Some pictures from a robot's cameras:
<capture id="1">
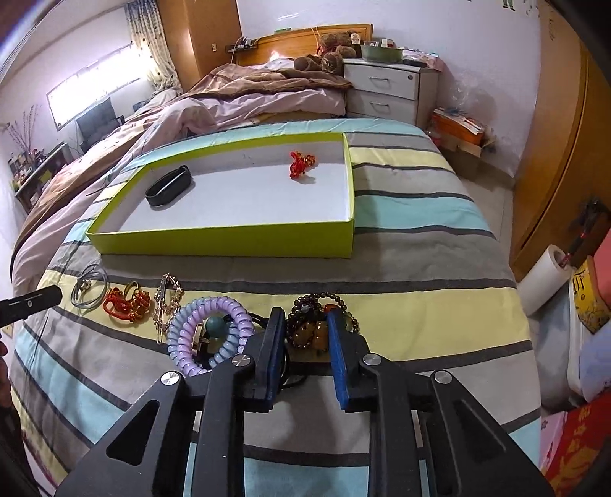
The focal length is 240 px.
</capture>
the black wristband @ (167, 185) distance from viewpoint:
22.7 cm
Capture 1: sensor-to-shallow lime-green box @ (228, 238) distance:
15.4 cm
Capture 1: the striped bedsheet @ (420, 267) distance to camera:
14.8 cm
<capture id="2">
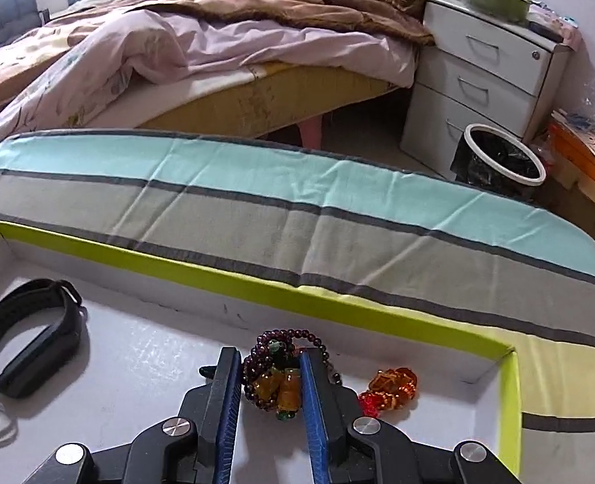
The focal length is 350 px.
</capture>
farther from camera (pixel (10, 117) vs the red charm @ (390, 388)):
pixel (10, 117)
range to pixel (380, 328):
12.8 cm
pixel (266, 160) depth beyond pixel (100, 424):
12.0 cm
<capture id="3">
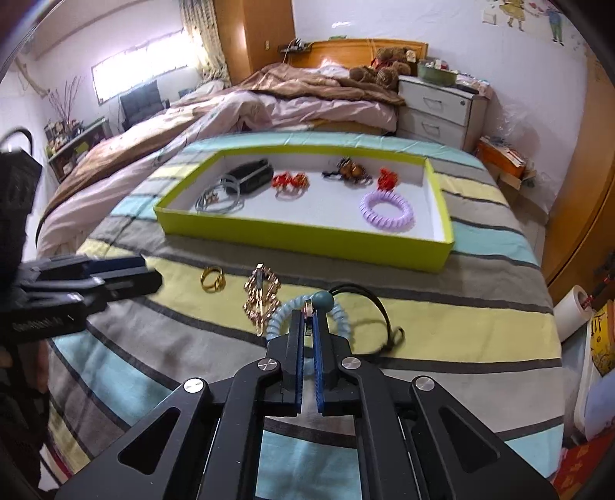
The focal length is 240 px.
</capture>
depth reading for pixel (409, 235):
19.6 cm
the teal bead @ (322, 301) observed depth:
13.4 cm
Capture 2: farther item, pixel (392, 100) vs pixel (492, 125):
pixel (392, 100)
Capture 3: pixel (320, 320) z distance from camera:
11.1 cm
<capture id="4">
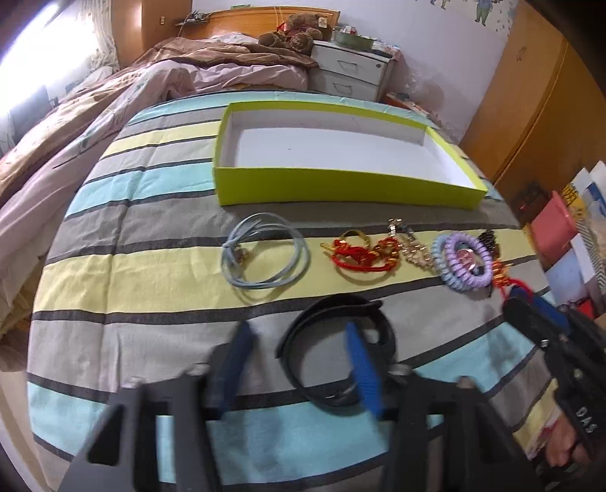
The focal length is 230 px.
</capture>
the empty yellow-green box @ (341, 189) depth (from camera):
17.0 cm
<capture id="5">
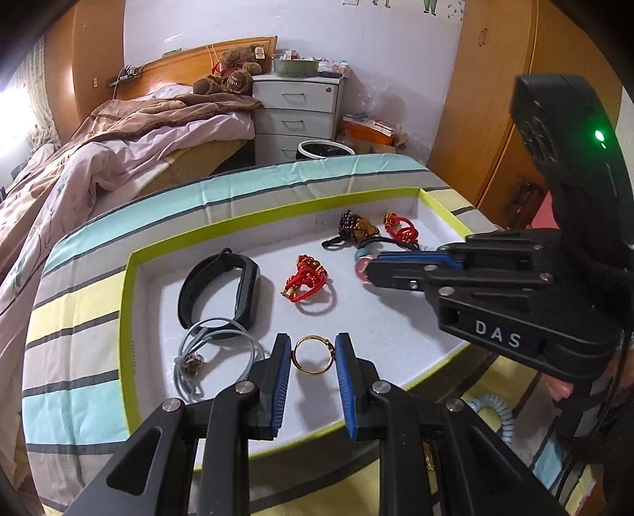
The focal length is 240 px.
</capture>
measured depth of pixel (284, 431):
11.3 cm
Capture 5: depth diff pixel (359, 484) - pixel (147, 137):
-45.2 cm
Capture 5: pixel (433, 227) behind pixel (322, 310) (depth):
6.5 cm
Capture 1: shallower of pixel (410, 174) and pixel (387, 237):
pixel (387, 237)
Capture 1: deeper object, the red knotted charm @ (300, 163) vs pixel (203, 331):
the red knotted charm @ (300, 163)
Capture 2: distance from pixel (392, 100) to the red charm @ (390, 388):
122.1 cm
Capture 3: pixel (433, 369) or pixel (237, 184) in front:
pixel (433, 369)
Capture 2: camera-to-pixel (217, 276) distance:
13.5 cm
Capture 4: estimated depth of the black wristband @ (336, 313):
13.3 cm
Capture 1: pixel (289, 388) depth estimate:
11.1 cm
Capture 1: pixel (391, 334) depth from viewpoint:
12.4 cm
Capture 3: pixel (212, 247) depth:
20.8 cm
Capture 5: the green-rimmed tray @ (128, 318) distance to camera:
11.9 cm
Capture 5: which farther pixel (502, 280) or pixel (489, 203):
pixel (489, 203)
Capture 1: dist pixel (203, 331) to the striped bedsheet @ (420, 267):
14.6 cm
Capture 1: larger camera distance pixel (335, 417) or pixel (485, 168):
pixel (485, 168)
